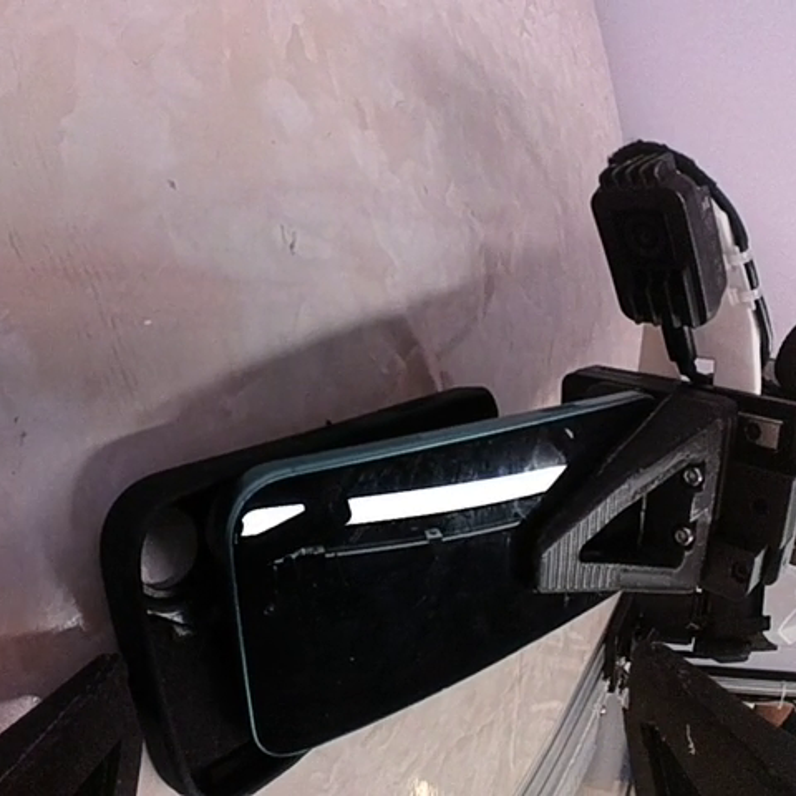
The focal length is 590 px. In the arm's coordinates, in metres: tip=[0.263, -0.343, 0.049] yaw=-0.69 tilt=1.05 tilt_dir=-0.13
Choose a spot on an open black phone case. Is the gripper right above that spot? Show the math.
Open black phone case: pixel (165, 647)
Spot straight below the gripper: (274, 656)
Error right in the image ≈ -0.020 m
Error up in the image ≈ 0.005 m
Image right, in the arm's axes = (cos(yaw), sin(yaw)) = (cos(-0.69), sin(-0.69)) = (0.771, -0.637)
Image up, in the arm's axes = (-sin(yaw), cos(yaw)) = (0.637, 0.771)
Move = error right * image right + error up * image up = -0.020 * (0.771, -0.637) + 0.005 * (0.637, 0.771) = (-0.012, 0.017) m
Target = tip + move = (0.263, -0.343) + (-0.012, 0.017) = (0.251, -0.326) m
Distance to move = sqrt((-0.012)^2 + 0.017^2) = 0.021 m
Lined up (within 0.02 m)? 0.021 >= 0.02, so no
